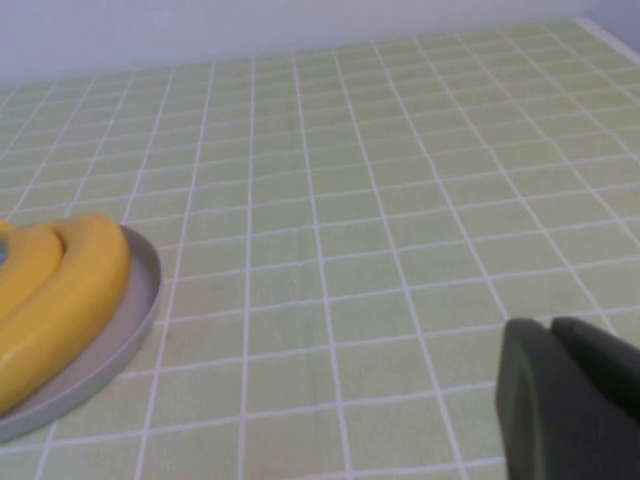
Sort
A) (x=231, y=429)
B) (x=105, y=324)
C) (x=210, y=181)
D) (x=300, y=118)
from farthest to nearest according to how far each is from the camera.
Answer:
(x=300, y=118) → (x=210, y=181) → (x=105, y=324) → (x=231, y=429)

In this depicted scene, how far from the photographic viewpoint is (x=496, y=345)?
1.107 feet

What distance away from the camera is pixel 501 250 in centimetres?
40.5

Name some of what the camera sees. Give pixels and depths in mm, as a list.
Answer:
- grey plate (129,321): 381 mm
- bananas (70,291): 352 mm

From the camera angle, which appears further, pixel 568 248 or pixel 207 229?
pixel 207 229

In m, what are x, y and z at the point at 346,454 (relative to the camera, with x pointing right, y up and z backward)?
(0.014, -0.097, -0.292)

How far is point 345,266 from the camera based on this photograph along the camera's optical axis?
0.409 meters

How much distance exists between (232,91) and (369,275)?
14.43 inches

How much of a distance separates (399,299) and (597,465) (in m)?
0.310

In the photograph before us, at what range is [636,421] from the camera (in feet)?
0.260

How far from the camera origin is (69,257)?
37.9cm

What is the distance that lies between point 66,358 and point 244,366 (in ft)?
0.325

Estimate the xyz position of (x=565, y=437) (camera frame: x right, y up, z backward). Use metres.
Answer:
(0.030, -0.023, -0.075)

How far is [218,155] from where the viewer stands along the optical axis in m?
0.558

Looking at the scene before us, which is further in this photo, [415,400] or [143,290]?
[143,290]

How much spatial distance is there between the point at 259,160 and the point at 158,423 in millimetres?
285

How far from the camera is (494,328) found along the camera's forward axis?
34.8cm

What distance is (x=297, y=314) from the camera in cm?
37.4
